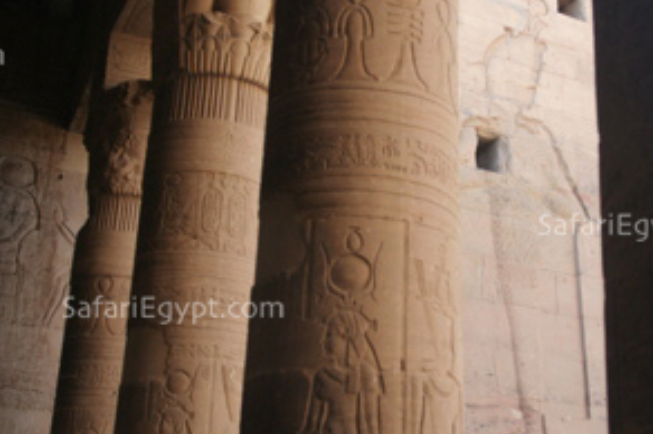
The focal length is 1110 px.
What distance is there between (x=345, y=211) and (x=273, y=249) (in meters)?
0.31

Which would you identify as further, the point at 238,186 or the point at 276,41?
the point at 238,186

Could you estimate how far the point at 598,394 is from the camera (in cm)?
1003

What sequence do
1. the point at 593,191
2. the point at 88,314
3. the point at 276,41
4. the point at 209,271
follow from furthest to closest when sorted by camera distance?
the point at 593,191, the point at 88,314, the point at 209,271, the point at 276,41

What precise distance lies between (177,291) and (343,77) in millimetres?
2542

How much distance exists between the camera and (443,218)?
425cm

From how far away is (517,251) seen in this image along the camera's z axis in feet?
33.7

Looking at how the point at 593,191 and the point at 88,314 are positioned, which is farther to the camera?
the point at 593,191

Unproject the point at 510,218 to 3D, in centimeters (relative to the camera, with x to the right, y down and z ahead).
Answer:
(172, 1, 1032)

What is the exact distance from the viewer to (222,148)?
678 centimetres

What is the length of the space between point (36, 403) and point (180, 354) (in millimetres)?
4563

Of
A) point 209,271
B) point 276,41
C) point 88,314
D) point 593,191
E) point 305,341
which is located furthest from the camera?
point 593,191

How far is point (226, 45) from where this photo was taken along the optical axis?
6896 millimetres

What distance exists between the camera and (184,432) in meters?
6.15

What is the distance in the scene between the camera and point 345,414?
3809mm

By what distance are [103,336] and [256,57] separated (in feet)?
8.89

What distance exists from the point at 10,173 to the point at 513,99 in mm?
4913

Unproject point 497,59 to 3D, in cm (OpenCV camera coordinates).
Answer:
(168, -154, 1074)

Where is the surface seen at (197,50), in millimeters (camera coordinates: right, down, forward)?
(-798, -1038, 6921)

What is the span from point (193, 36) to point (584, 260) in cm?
517

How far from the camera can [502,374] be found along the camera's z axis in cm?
968

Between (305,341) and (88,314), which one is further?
(88,314)

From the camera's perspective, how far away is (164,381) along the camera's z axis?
20.5 feet
